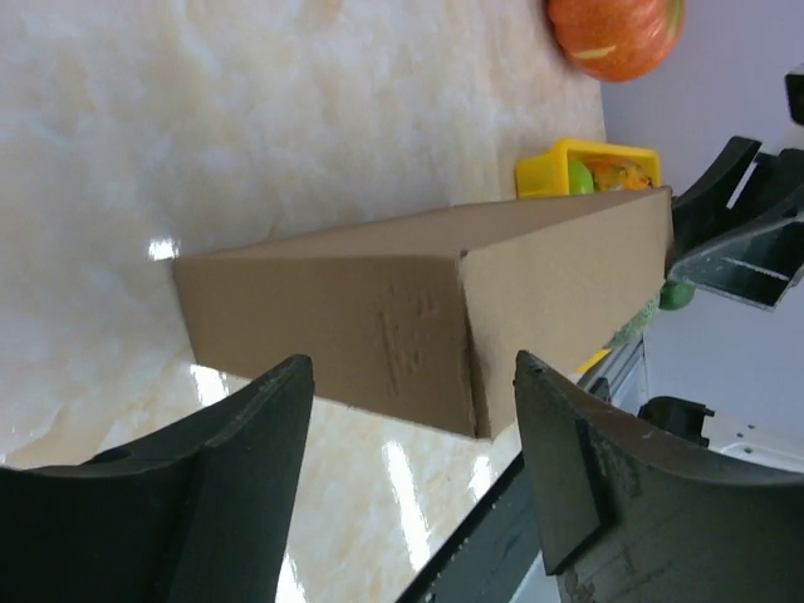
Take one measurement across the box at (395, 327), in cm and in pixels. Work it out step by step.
Actual size ≈ 24.7 cm
Opposite edges: (192, 345), (641, 306)
Size in pixels = √((641 − 192)² + (345 − 306)²) = 451 px
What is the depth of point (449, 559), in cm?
45.1
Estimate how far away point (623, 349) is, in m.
0.820
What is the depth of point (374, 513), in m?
0.377
